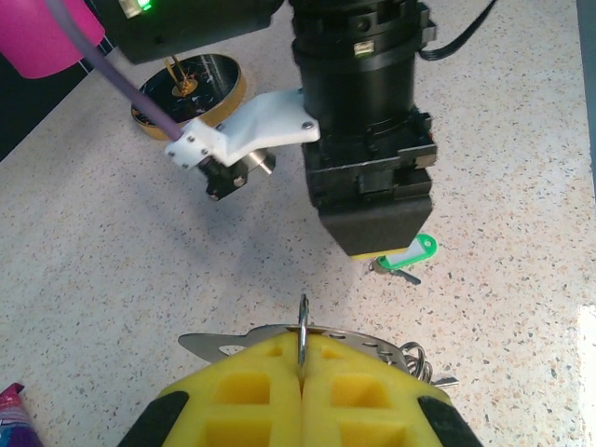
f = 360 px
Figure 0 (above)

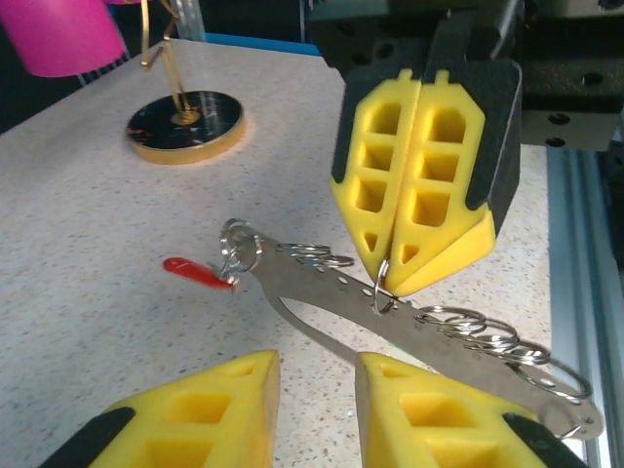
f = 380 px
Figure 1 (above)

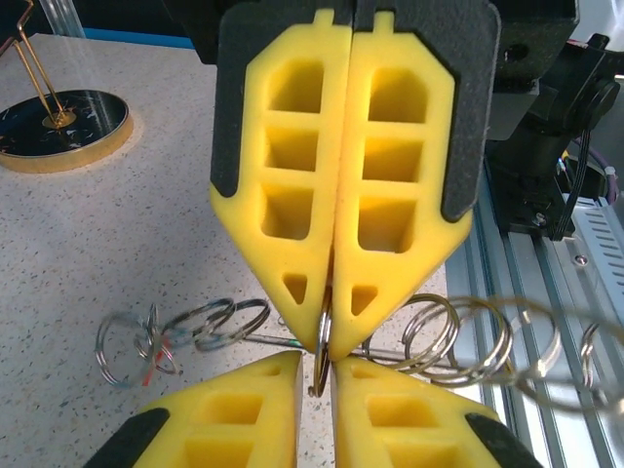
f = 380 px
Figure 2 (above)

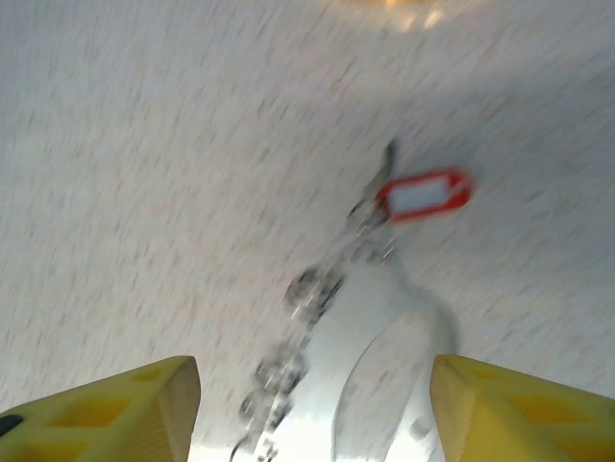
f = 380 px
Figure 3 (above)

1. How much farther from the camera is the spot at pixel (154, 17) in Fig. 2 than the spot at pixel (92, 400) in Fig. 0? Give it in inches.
16.5 in
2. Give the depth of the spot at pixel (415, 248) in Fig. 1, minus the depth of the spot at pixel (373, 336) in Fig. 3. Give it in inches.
-3.4 in
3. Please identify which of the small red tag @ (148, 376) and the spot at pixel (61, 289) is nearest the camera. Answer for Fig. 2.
the small red tag @ (148, 376)
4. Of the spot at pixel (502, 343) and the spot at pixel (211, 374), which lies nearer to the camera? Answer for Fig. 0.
the spot at pixel (211, 374)
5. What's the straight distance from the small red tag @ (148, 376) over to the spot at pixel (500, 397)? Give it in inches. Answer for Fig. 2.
9.6 in
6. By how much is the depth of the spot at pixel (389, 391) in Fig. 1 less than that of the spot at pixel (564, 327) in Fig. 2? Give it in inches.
8.9 in
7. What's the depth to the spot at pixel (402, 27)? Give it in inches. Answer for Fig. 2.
2.7 in
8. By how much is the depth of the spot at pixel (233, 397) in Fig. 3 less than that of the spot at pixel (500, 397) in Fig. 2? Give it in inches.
1.8 in
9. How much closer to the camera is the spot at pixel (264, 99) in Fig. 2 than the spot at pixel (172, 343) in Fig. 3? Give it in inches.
6.3 in
